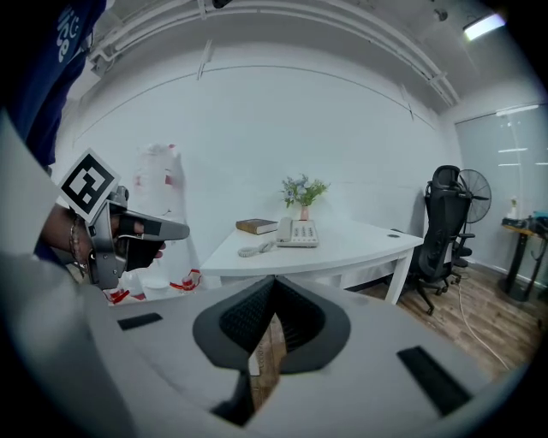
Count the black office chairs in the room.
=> There is one black office chair.
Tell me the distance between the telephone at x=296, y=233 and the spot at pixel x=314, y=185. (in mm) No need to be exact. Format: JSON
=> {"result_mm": 367}
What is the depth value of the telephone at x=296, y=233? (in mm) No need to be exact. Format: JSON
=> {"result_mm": 510}
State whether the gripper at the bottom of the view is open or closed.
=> The gripper looks closed, with its jaws meeting at the tip.
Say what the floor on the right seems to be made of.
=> The floor seems to be made of wood or wood-look planks.
